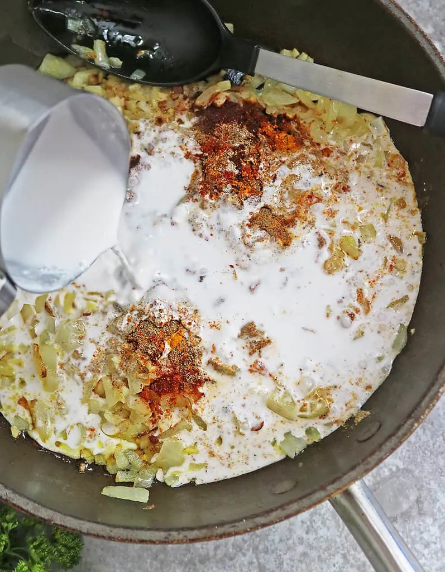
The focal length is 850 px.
How long is the diced onion piece seen at [127, 493] in centimetres? 2.4 cm
check: width of the mound of spice seen at [240, 149] < 12 cm? Yes
Before I do anything, I need to know how wide the diced onion piece seen at [127, 493] is. In centimetres, please. 0.7 cm
Depth to the diced onion piece seen at [127, 493], please. In centimetres, please. 42.8 cm
